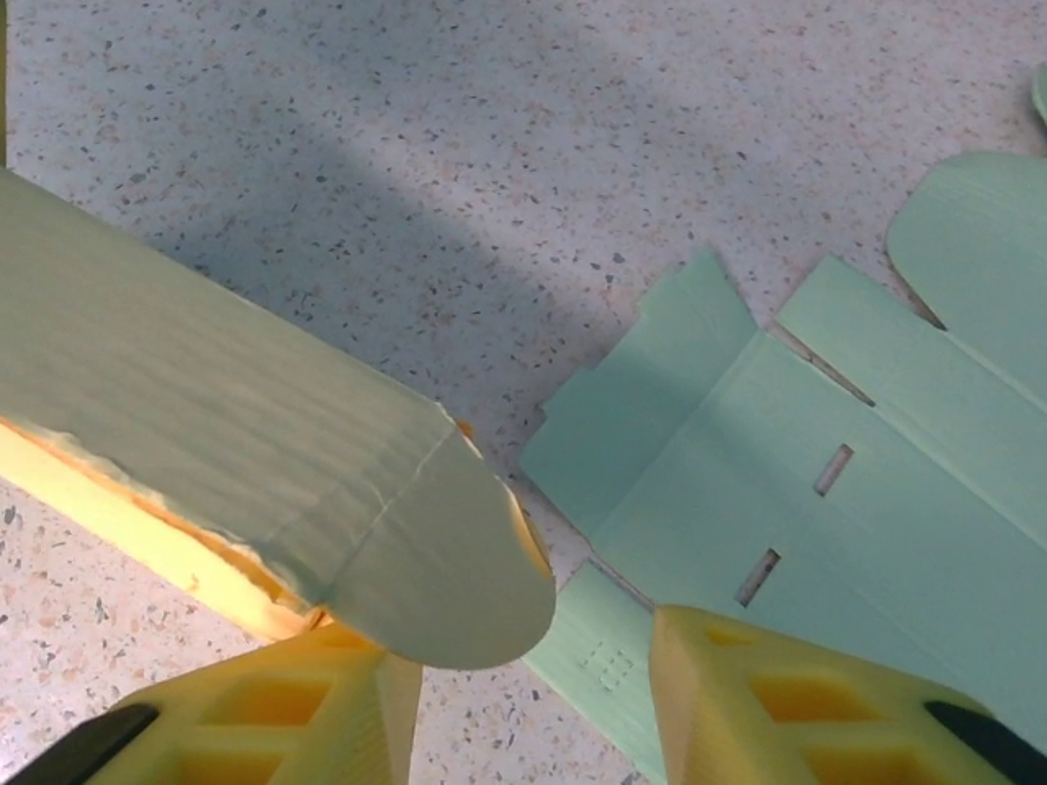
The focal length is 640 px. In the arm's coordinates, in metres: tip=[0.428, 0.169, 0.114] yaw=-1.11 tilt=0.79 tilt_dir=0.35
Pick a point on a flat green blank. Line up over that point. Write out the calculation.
Flat green blank: at (851, 457)
Spot straight below the gripper: (535, 636)
Offset right in the picture ≈ 0.118 m
Offset up in the picture ≈ 0.053 m
Picture right, in the arm's axes = (cos(yaw), sin(yaw)) = (cos(-1.11), sin(-1.11)) = (0.445, -0.896)
Picture up, in the arm's axes = (-sin(yaw), cos(yaw)) = (0.896, 0.445)
Move = offset right · picture right + offset up · picture up = 0.118 · (0.445, -0.896) + 0.053 · (0.896, 0.445) = (0.100, -0.082) m
New position = tip + move = (0.428, 0.169) + (0.100, -0.082) = (0.528, 0.087) m
Length of the move = √(0.100² + (-0.082)²) = 0.129 m
Lined up to begin with (within 0.02 m)? 0.129 ≥ 0.02, so no
